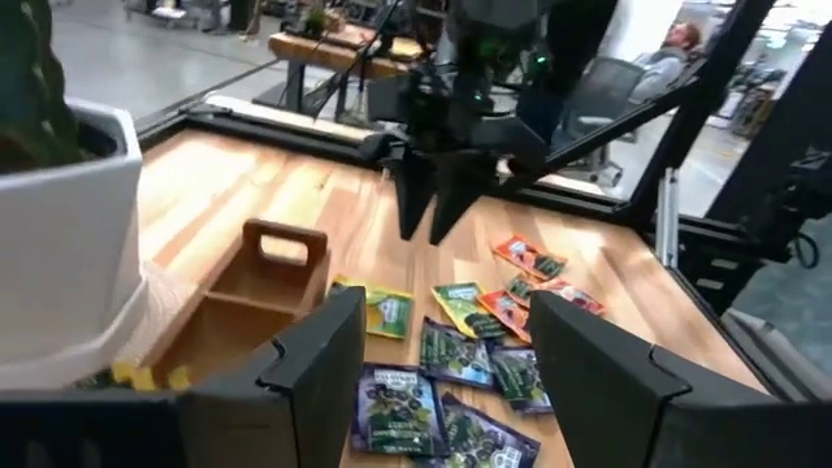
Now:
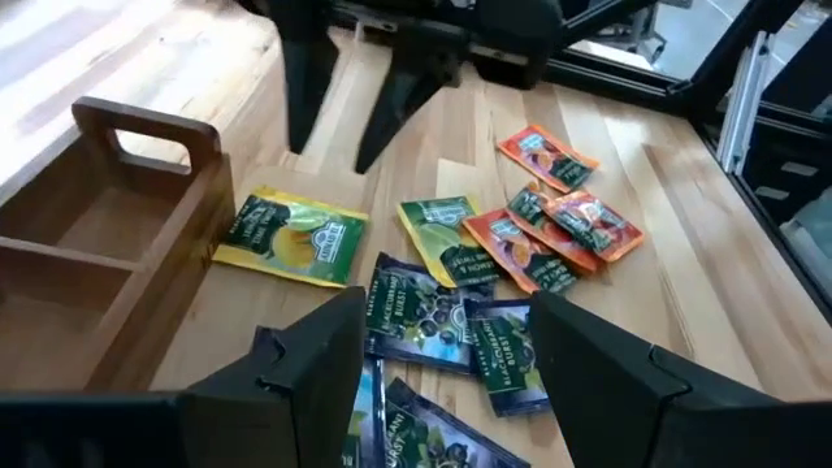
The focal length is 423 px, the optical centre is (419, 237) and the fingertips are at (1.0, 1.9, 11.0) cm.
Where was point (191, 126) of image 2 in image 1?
[314, 234]
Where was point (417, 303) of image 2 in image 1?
[454, 347]
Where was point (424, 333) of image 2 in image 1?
[461, 365]
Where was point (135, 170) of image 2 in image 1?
[269, 264]
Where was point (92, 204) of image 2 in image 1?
[240, 285]
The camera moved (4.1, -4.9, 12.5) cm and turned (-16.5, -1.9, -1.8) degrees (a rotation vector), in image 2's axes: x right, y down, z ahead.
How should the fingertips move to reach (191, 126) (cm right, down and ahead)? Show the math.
Same point in image 1: (314, 234)
Lens distortion: small
With the camera's turn undone = (314, 234) rotated by (16.5, 1.9, 1.8) degrees = (327, 106)
Shift in x = 327 - 191 = 136 px
Pixels from centre = 327 - 419 = -92 px
Depth = (focal length * move right - pixels from centre * move ahead) / shift = (423 * 4.1 - (-92) * 12.5) / 136 = (1734.3 - (-1150)) / 136 = 2884.3 / 136 = 21.2 cm
Right of the camera = (x - centre x) * depth / focal length = (191 - 419) * 21.2 / 423 = -11.4 cm
Down from the camera = (y - centre y) * depth / focal length = (126 - 237) * 21.2 / 423 = -5.6 cm
From the fingertips = (right, down, depth) - fingertips = (-11.4, -5.6, 21.2) - (1.0, 1.9, 11.0) = (-12.4, -7.5, 10.2) cm
Between the fingers? no
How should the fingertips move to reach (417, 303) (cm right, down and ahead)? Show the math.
Same point in image 1: (454, 347)
Lens distortion: small
With the camera's turn undone = (454, 347) rotated by (16.5, 1.9, 1.8) degrees = (465, 224)
Shift in y = 224 - 303 = -79 px
Pixels from centre = 224 - 237 = -13 px
Depth = (focal length * move down - pixels from centre * move ahead) / shift = (423 * (-4.9) - (-13) * 12.5) / (-79) = (-2072.7 - (-162.5)) / (-79) = -1910.2 / (-79) = 24.2 cm
Right of the camera = (x - centre x) * depth / focal length = (417 - 419) * 24.2 / 423 = -0.1 cm
Down from the camera = (y - centre y) * depth / focal length = (303 - 237) * 24.2 / 423 = 3.8 cm
From the fingertips = (right, down, depth) - fingertips = (-0.1, 3.8, 24.2) - (1.0, 1.9, 11.0) = (-1.1, 1.9, 13.2) cm
Between the fingers? no
